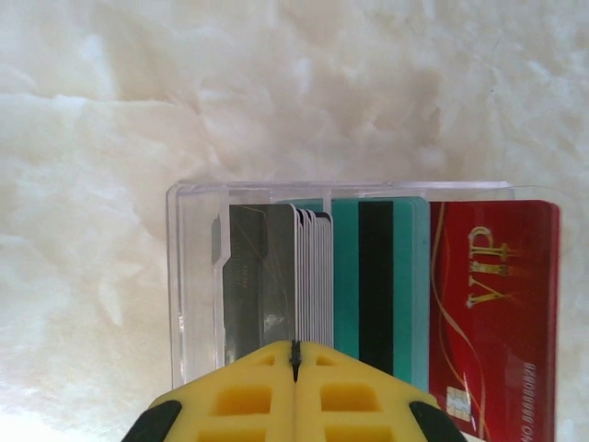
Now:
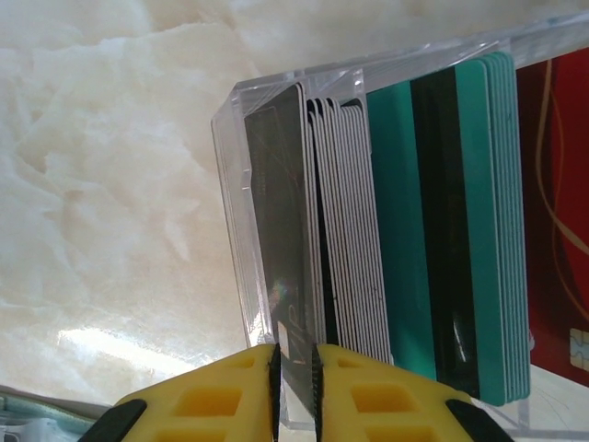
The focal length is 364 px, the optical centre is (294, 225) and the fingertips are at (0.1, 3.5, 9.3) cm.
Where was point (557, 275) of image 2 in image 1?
[440, 348]
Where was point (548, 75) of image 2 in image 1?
[442, 211]
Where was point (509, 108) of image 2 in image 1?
[425, 235]
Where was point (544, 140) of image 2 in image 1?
[437, 253]
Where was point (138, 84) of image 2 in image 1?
[93, 145]
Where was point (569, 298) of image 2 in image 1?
[447, 365]
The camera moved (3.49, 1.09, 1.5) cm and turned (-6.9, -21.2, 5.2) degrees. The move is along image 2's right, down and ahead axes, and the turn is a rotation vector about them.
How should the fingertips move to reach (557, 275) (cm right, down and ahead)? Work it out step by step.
Match in image 1: (440, 348)
Lens distortion: small
Corrected for the turn = (440, 348) rotated by (6.9, 21.2, -5.2) degrees = (636, 303)
Shift in x = 636 − 557 = 79 px
Pixels from centre = 636 − 294 = 342 px
Depth = (focal length × move right − pixels from centre × move ahead) ÷ shift = (364 × 3.49 − 342 × 1.5) ÷ 79 = (1270.36 − 513) ÷ 79 = 757.36 ÷ 79 = 9.6 cm
Right of the camera = (x − centre x) × depth ÷ focal length = (557 − 294) × 9.6 ÷ 364 = 6.9 cm
Down from the camera = (y − centre y) × depth ÷ focal length = (275 − 225) × 9.6 ÷ 364 = 1.3 cm
Offset = (right, down, depth) − fingertips = (6.9, 1.3, 9.6) − (0.1, 3.5, 9.3) = (6.8, -2.2, 0.3) cm
Is that point where the fingertips would close? no
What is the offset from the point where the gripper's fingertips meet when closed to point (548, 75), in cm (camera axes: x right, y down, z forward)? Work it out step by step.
Match in image 1: (442, 211)
Lens distortion: small
Corrected for the turn = (442, 211) rotated by (6.9, 21.2, -5.2) degrees = (637, 131)
Shift in x = 637 − 548 = 89 px
Pixels from centre = 637 − 294 = 343 px
Depth = (focal length × move right − pixels from centre × move ahead) ÷ shift = (364 × 3.49 − 343 × 1.5) ÷ 89 = (1270.36 − 514.5) ÷ 89 = 755.86 ÷ 89 = 8.5 cm
Right of the camera = (x − centre x) × depth ÷ focal length = (548 − 294) × 8.5 ÷ 364 = 5.9 cm
Down from the camera = (y − centre y) × depth ÷ focal length = (75 − 225) × 8.5 ÷ 364 = -3.5 cm
Offset = (right, down, depth) − fingertips = (5.9, -3.5, 8.5) − (0.1, 3.5, 9.3) = (5.8, -7.0, -0.8) cm
Is that point where the fingertips would close? no
